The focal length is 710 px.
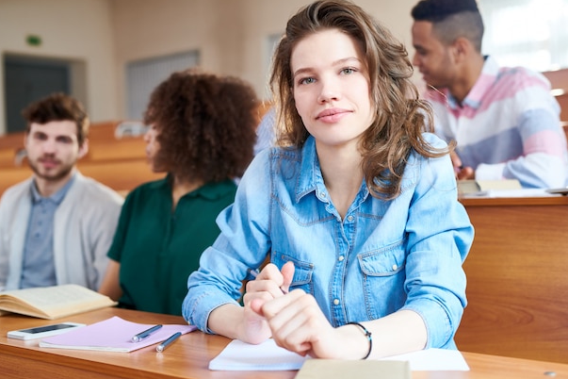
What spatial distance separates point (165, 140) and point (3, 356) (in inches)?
38.4

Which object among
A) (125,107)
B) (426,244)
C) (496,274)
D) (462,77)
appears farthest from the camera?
(125,107)

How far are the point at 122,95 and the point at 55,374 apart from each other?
849cm

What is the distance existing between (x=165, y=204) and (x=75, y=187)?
28.9 inches

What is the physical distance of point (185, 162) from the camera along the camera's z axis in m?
2.08

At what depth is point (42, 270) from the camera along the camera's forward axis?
2632 mm

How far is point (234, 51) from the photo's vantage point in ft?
26.4

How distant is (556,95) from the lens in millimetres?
2490

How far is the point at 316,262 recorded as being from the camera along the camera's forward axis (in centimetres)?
130

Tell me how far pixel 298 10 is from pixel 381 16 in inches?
201

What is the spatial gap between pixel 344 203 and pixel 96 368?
532 mm

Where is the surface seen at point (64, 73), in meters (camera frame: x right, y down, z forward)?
(-2.85, -1.51, 9.27)

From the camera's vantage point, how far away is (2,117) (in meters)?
8.46

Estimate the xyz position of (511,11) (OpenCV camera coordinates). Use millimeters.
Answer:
(876, -685, 2756)

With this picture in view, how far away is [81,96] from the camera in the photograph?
9.23m

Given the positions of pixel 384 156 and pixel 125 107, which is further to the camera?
pixel 125 107

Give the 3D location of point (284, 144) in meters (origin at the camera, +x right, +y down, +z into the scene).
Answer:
(0.00, -0.09, 1.49)

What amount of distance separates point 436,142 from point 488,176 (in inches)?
40.7

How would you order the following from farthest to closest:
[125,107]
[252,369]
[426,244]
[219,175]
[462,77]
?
[125,107]
[462,77]
[219,175]
[426,244]
[252,369]

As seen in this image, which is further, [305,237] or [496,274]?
[496,274]

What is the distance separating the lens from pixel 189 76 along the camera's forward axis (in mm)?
2133

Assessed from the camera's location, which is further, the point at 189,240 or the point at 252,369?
the point at 189,240

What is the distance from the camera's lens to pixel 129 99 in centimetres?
933
